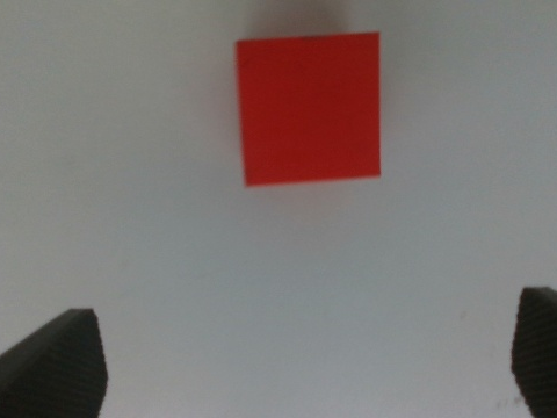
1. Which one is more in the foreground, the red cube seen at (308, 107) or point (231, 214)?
The red cube seen at (308, 107)
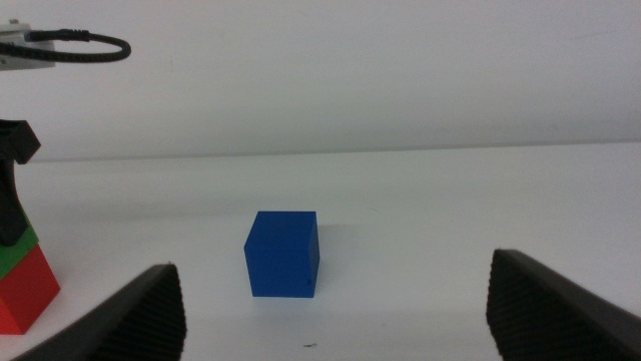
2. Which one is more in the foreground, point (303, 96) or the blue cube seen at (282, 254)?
The blue cube seen at (282, 254)
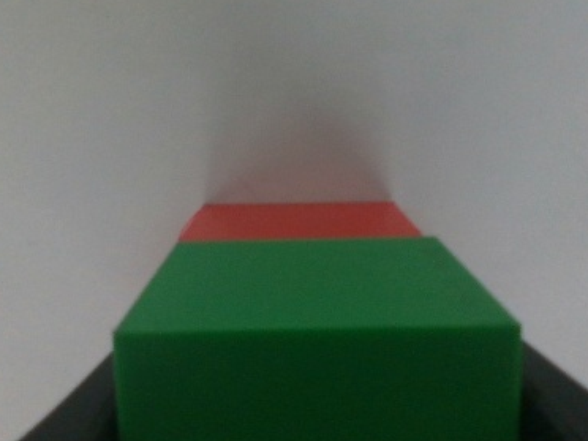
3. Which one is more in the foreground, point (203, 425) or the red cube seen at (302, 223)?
Point (203, 425)
